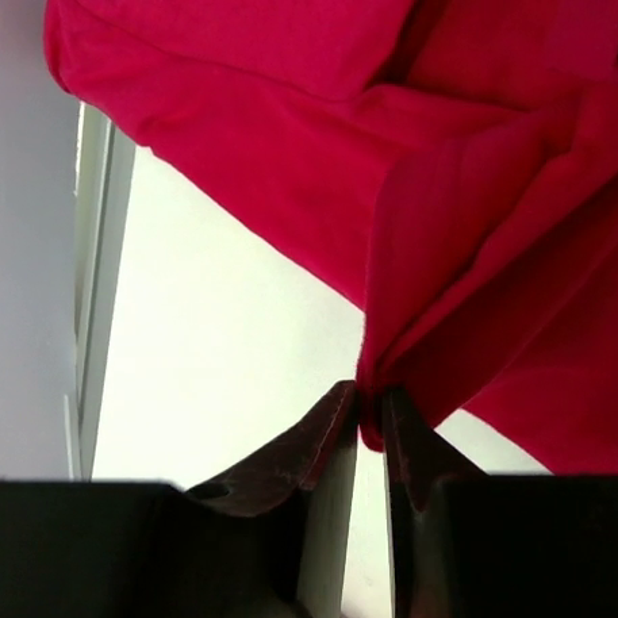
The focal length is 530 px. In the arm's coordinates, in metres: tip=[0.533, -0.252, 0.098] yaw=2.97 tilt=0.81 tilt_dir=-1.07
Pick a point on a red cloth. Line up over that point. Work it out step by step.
Red cloth: at (579, 185)
Spot straight below the gripper: (369, 392)
Gap right in the picture: about 0.043 m
Gap up in the picture: about 0.056 m
Picture right, in the arm's axes = (cos(yaw), sin(yaw)) = (cos(2.97), sin(2.97)) = (-0.985, 0.171)
Picture up, in the arm's axes = (-sin(yaw), cos(yaw)) = (-0.171, -0.985)
Move = gap right * picture right + gap up * picture up = 0.043 * (-0.985, 0.171) + 0.056 * (-0.171, -0.985) = (-0.052, -0.048) m
Target = tip + move = (0.533, -0.252) + (-0.052, -0.048) = (0.481, -0.300) m
Length of the move = sqrt((-0.052)^2 + (-0.048)^2) = 0.071 m
Lined up already (within 0.02 m)? 0.071 >= 0.02, so no
